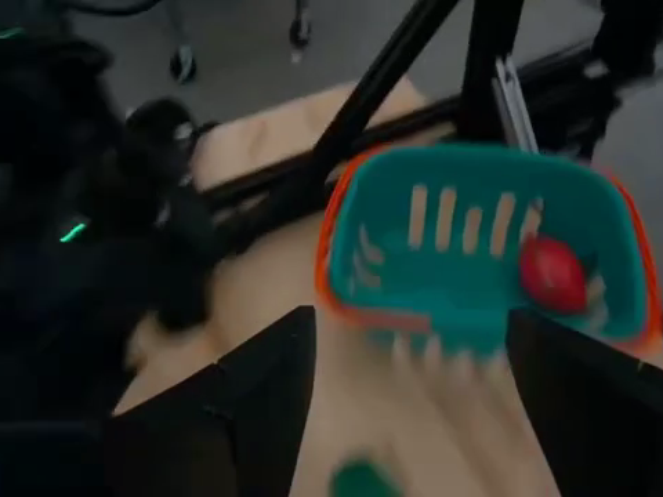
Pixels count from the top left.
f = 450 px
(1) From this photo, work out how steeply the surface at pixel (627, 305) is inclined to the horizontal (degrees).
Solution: 83°
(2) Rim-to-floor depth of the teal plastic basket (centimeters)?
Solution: 9.0 cm
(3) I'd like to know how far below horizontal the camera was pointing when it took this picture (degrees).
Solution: 55°
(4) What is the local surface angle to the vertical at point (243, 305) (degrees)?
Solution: 90°
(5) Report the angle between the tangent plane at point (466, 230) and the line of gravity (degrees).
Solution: 32°
